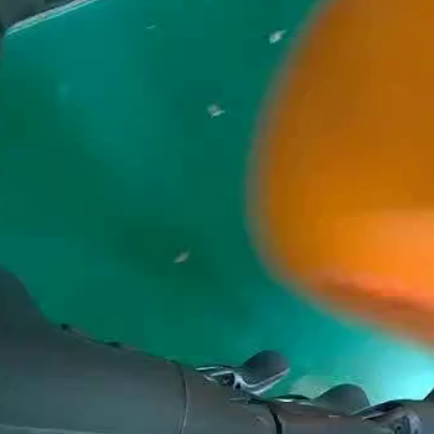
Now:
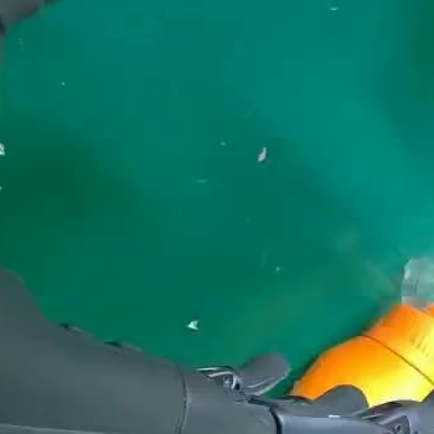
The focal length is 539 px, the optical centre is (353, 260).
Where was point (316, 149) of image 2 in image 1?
[238, 261]
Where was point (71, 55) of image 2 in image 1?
[15, 141]
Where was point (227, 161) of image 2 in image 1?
[144, 256]
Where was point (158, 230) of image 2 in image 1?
[56, 302]
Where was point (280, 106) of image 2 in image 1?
[212, 218]
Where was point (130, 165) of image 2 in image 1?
[45, 243]
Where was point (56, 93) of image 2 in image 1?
out of view
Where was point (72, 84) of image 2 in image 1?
[8, 166]
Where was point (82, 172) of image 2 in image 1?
out of view
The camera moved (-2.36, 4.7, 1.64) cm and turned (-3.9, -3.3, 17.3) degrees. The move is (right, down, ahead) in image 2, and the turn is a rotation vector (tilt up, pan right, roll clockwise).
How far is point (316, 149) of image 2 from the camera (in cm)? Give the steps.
Same point in image 1: (238, 261)
Lens distortion: small
Corrected for the turn = (238, 261) rotated by (3.9, 3.3, -17.3) degrees = (270, 254)
Disparity in y = 254 - 149 = 105 px
Pixels from centre = 254 - 260 = -6 px
Depth = (focal length * move down - pixels from centre * move ahead) / disparity = (539 * 4.7 - (-6) * 1.64) / 105 = (2533.3 - (-9.84)) / 105 = 2543.14 / 105 = 24.2 cm
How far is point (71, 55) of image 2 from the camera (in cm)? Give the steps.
Same point in image 1: (15, 141)
Lens distortion: small
Corrected for the turn = (15, 141) rotated by (3.9, 3.3, -17.3) degrees = (28, 207)
Disparity in y = 207 - 55 = 152 px
Pixels from centre = 207 - 260 = -53 px
Depth = (focal length * move down - pixels from centre * move ahead) / disparity = (539 * 4.7 - (-53) * 1.64) / 152 = (2533.3 - (-86.92)) / 152 = 2620.22 / 152 = 17.2 cm
